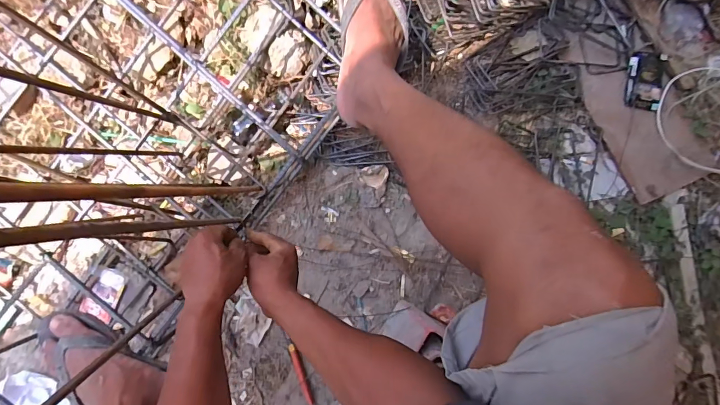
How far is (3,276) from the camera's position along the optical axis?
76.2cm

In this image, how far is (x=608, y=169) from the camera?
0.811 meters

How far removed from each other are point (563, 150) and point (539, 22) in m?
0.272

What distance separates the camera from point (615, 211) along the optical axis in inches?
32.39

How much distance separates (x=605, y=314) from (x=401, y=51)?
47.3cm

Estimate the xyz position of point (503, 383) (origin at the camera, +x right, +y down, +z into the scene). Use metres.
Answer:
(0.104, 0.131, 0.285)

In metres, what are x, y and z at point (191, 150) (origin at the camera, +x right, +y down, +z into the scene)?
(-0.332, -0.103, 0.776)

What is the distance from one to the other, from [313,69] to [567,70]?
0.520 m

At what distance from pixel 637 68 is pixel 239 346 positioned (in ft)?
3.248

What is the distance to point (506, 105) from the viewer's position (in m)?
0.825

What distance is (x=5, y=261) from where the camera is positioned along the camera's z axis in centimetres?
76.5

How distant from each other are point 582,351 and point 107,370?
0.590m

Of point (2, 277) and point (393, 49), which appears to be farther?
point (2, 277)

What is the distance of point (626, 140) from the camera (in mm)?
799

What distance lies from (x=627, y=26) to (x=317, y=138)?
0.688m

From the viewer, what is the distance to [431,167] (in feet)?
1.272

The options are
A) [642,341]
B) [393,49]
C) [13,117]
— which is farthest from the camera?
[13,117]

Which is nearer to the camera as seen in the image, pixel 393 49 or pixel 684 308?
pixel 393 49

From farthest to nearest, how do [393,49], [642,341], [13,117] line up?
[13,117] → [393,49] → [642,341]

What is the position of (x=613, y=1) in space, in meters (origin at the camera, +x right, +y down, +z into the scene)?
(0.530, -0.421, 0.826)

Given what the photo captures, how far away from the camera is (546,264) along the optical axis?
0.867ft

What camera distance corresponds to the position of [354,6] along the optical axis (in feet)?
1.765

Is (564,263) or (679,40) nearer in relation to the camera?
(564,263)
